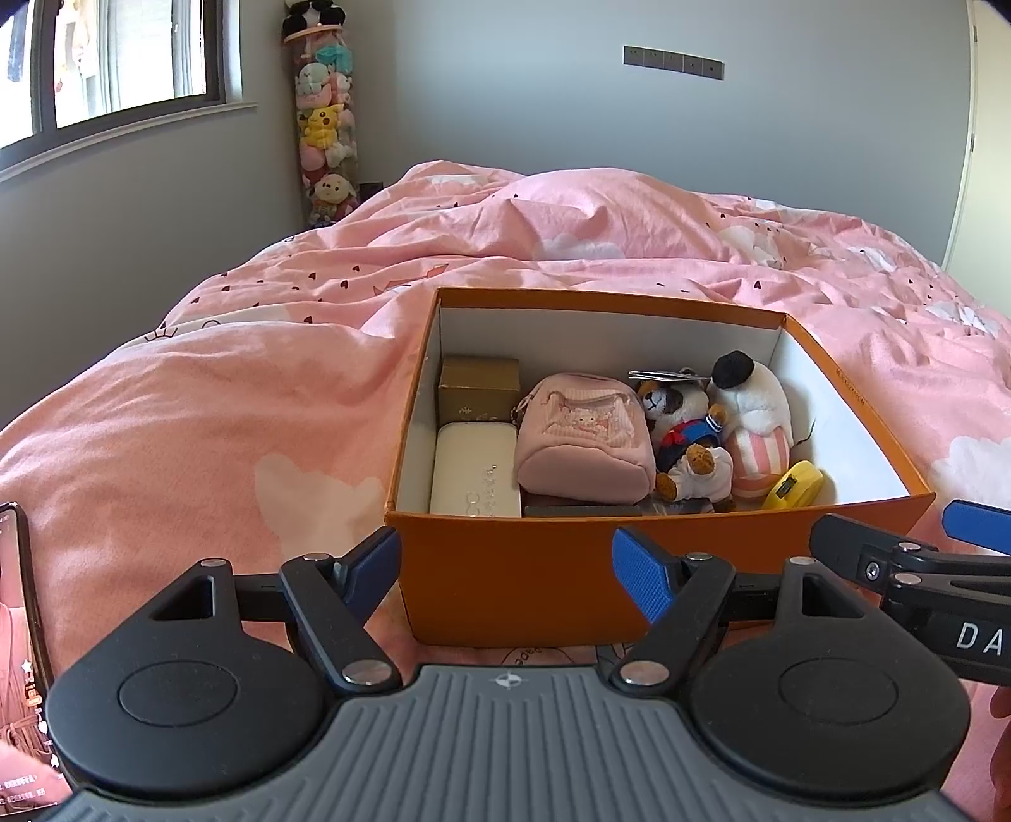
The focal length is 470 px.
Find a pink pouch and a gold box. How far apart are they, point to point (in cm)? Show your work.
Pink pouch: at (585, 437), depth ≈ 29.9 cm
Gold box: at (479, 391), depth ≈ 33.9 cm
Difference in the image plane ≈ 7.7 cm
Depth difference = 33.9 - 29.9 = 4.0 cm
Straight-line distance = √(difference in the image plane² + depth difference²) = √(7.7² + 4.0²) = 8.7 cm
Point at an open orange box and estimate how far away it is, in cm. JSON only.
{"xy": [525, 576], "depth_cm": 19.5}
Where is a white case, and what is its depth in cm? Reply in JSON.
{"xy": [476, 472], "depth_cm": 31.5}
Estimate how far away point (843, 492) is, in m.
0.28
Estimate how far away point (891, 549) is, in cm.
10.3
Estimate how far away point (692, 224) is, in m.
0.67
